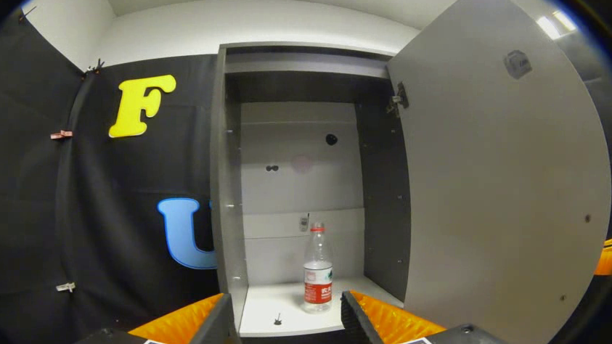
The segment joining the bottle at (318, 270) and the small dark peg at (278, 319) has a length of 0.148m.
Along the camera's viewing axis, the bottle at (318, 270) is 0.435m out.
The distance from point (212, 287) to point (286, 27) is 1.433m.
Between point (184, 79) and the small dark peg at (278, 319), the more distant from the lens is point (184, 79).
